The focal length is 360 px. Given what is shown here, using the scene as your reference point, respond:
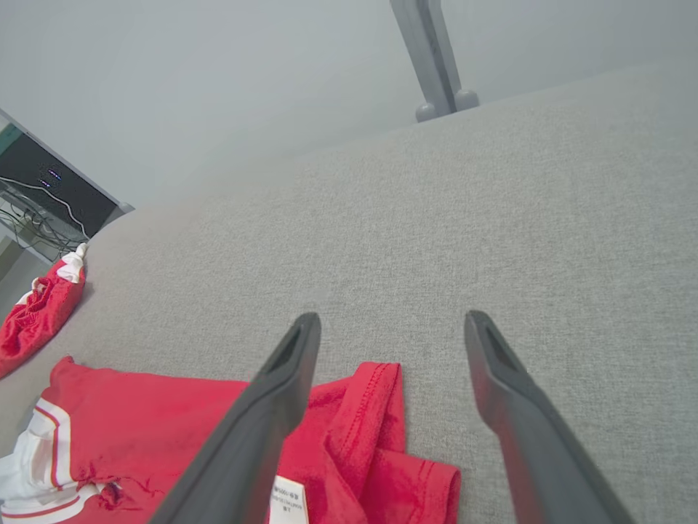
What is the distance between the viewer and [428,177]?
1.030ft

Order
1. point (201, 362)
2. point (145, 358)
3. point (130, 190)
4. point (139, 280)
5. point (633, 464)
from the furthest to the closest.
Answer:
point (130, 190), point (139, 280), point (145, 358), point (201, 362), point (633, 464)

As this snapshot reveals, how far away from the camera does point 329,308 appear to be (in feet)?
0.881

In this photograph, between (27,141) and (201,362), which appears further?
(27,141)

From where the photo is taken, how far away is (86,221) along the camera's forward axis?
1.659 meters

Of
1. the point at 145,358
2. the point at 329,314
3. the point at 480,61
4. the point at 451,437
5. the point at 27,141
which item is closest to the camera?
the point at 451,437

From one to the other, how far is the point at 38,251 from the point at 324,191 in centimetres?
186.2

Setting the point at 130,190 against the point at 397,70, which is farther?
the point at 130,190

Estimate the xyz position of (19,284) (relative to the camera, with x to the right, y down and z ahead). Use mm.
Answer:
(-1578, 114, 1833)

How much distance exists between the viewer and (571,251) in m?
0.206

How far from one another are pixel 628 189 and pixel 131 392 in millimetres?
401

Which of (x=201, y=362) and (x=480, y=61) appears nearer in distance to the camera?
(x=201, y=362)

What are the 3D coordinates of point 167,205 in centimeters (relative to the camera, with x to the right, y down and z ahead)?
(-28.0, -8.6, 59.3)

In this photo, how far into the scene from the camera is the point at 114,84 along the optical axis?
0.790 metres

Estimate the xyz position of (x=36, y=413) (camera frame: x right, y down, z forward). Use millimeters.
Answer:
(-304, 148, 358)

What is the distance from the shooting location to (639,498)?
0.128 meters

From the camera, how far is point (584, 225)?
212 mm

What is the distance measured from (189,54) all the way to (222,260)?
507 millimetres

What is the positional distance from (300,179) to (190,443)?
0.943 ft

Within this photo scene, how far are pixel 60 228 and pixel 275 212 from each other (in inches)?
65.55

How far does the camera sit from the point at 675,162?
209 mm

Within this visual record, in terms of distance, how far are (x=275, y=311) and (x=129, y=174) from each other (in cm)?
92.1

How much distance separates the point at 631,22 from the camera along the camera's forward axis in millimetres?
471
